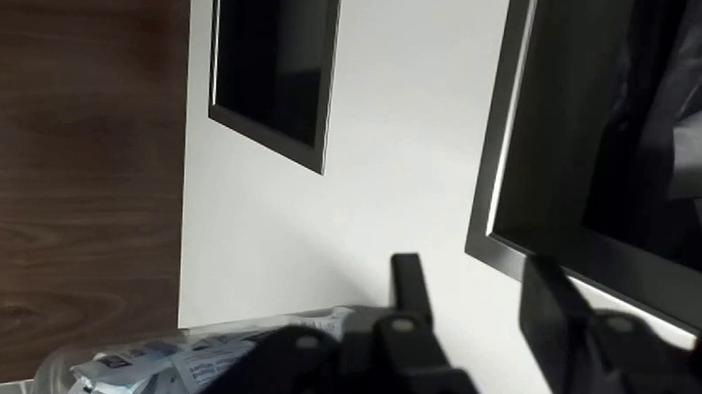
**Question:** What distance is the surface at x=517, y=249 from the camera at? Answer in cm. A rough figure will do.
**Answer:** 35 cm.

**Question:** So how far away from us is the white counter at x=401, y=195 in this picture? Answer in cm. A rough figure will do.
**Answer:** 44 cm.

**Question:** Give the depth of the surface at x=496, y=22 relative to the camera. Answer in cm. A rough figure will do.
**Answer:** 36 cm.

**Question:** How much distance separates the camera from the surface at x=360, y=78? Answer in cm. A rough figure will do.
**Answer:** 48 cm.

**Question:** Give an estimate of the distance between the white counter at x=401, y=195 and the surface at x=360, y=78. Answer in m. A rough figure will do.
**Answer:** 0.10 m.

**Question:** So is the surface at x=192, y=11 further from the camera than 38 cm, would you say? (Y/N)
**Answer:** Y.

